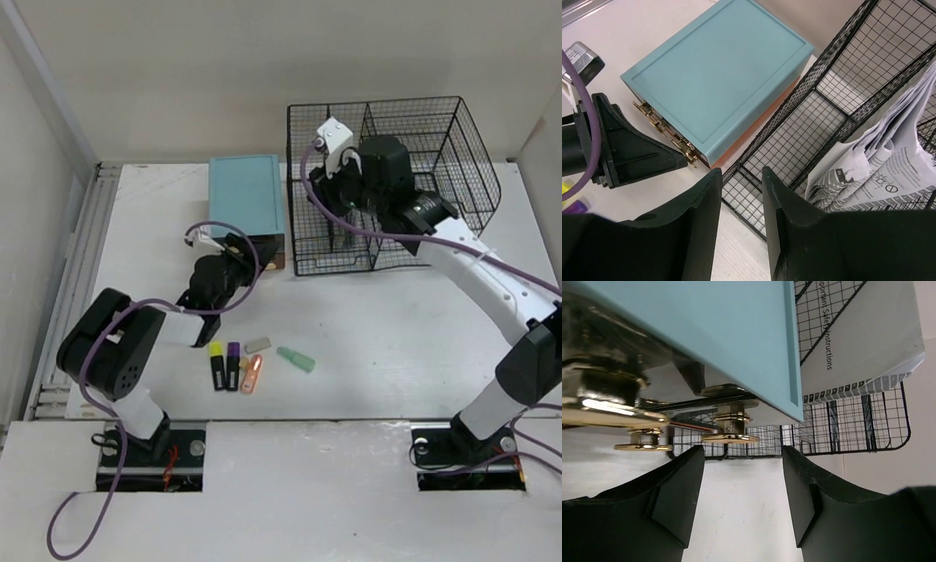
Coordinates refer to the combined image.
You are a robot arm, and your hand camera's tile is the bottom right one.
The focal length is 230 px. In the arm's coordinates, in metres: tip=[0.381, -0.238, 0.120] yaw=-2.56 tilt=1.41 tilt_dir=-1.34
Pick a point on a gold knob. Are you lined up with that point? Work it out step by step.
Gold knob: pixel (731, 438)
Where the gripper would land, going straight down: (624, 460)
Offset right in the picture ≈ -0.020 m, ignoring height (the point only appears right of the landing spot because of the viewpoint)
Offset up in the picture ≈ 0.004 m
Picture right, in the arm's axes = (cos(yaw), sin(yaw)) = (cos(-2.56), sin(-2.56)) = (-0.836, -0.549)
Picture up, in the arm's axes = (-sin(yaw), cos(yaw)) = (0.549, -0.836)
Move = offset right × picture right + offset up × picture up = -0.020 × (-0.836, -0.549) + 0.004 × (0.549, -0.836) = (0.019, 0.008) m
Goal = tip + move = (0.381, -0.238) + (0.019, 0.008) = (0.400, -0.230) m
Length of the move = √(0.019² + 0.008²) = 0.021 m
Lined up (within 0.02 m)? 0.021 ≥ 0.02, so no
